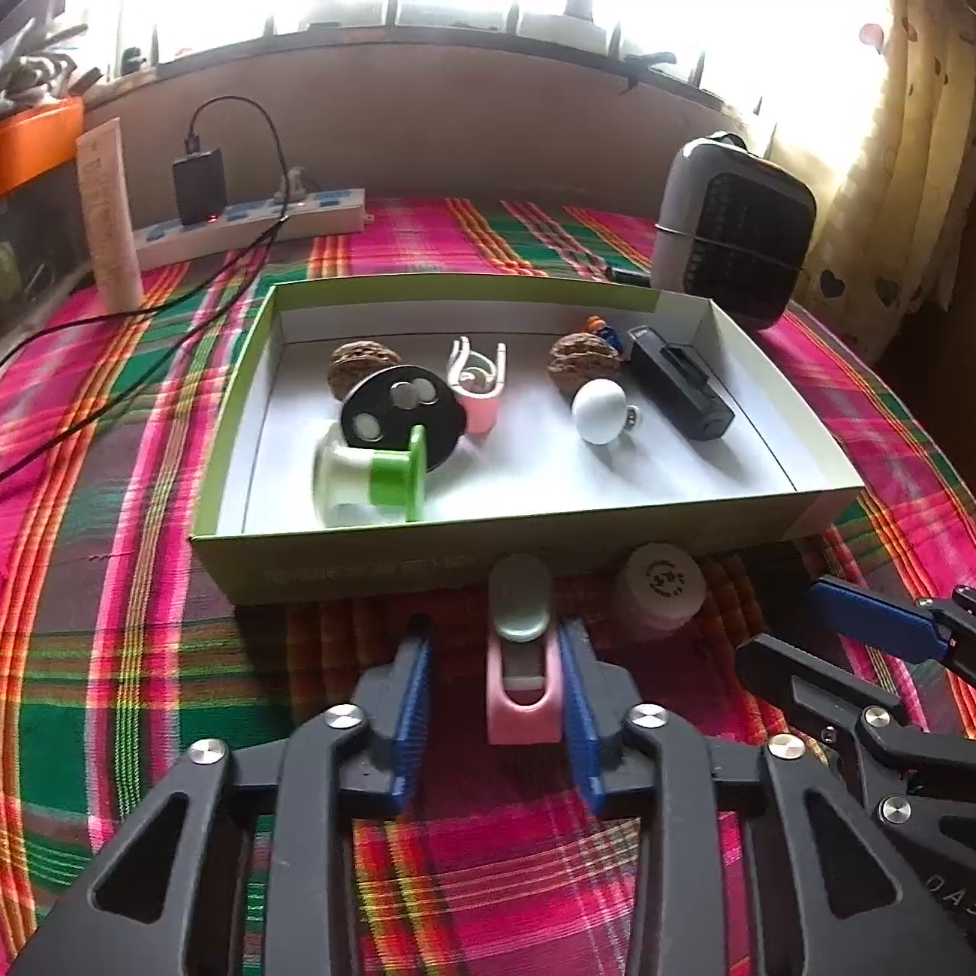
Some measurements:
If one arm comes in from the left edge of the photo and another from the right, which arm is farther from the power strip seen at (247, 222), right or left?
Right.

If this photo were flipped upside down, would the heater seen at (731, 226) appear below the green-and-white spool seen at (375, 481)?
Yes.

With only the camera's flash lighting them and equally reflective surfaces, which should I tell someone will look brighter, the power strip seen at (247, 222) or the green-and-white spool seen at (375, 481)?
The green-and-white spool.

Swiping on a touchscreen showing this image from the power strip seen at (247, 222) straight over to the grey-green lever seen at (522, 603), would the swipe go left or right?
Right.

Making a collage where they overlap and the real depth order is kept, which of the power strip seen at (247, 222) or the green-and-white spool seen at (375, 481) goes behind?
The power strip.

